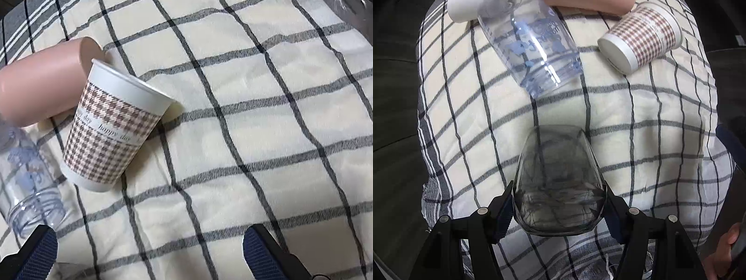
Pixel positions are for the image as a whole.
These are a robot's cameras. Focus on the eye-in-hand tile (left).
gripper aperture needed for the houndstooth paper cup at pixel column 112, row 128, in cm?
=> Roughly 5.7 centimeters.
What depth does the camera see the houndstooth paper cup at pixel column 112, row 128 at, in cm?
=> Roughly 18.5 centimeters.
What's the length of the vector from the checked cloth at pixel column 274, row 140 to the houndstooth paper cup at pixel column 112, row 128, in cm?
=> Roughly 12.2 centimeters.
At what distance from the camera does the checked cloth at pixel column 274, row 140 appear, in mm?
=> Roughly 185 millimeters.
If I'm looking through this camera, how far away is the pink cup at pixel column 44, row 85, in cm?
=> Roughly 22.2 centimeters.
